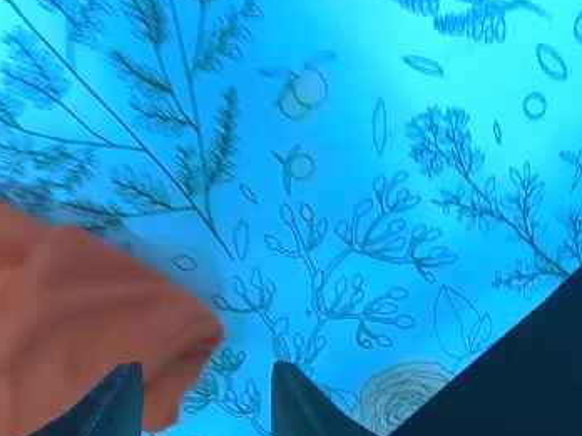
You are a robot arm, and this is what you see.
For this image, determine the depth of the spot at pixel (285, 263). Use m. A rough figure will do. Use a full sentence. The spot at pixel (285, 263) lies at roughly 0.19 m from the camera.
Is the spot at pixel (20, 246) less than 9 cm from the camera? no
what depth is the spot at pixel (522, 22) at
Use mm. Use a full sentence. From where the picture was taken, the spot at pixel (522, 22) is about 180 mm away.
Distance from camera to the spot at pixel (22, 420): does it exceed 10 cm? yes
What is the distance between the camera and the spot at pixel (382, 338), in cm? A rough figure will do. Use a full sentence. Measured from the camera, the spot at pixel (382, 338) is 20 cm away.
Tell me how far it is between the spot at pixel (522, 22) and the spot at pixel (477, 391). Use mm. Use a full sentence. The spot at pixel (477, 391) lies at a distance from the spot at pixel (522, 22) of about 94 mm.
